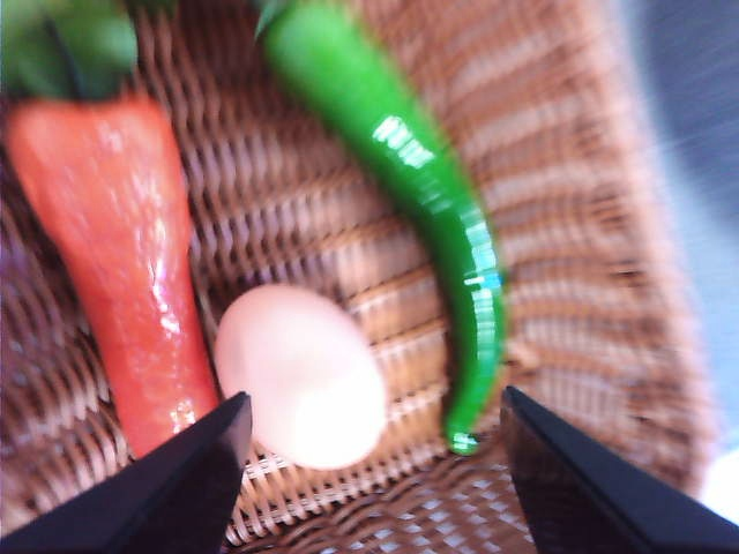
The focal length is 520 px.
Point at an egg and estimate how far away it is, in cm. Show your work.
Location: (291, 349)
Edges: (246, 292), (358, 460)
Size in pixels = sqrt((358 - 246)^2 + (460 - 292)^2) = 202 px
Physical size ≈ 6.1 cm
Distance = focal length * physical size / size in pixels = 520 * 6.1 / 202 = 15.7 cm
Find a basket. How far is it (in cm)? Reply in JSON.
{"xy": [522, 80], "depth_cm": 16.8}
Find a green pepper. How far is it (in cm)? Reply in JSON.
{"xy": [319, 51], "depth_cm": 15.0}
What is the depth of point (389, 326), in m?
0.19
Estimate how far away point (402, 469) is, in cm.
20.0
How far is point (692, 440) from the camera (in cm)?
16.6
